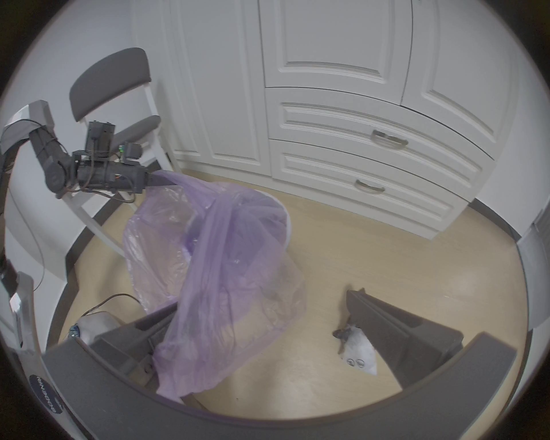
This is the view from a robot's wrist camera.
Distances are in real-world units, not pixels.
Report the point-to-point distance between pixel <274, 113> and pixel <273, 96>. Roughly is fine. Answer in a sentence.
Measured point to point, pixel <274, 113> and pixel <273, 96> are 0.06 m apart.

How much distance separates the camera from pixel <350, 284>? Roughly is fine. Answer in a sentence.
Measured from the camera, pixel <350, 284> is 0.42 m away.

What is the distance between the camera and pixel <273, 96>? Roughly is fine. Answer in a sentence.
The depth of pixel <273, 96> is 0.39 m.

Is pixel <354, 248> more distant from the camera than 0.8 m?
No.

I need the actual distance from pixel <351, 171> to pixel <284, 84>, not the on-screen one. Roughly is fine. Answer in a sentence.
In the real scene, pixel <351, 171> and pixel <284, 84> are separated by 0.36 m, point to point.

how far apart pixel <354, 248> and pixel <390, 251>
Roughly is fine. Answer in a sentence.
A straight line from pixel <354, 248> to pixel <390, 251> would be 0.16 m long.

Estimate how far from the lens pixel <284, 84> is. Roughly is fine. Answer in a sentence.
The camera depth at pixel <284, 84> is 0.35 m.

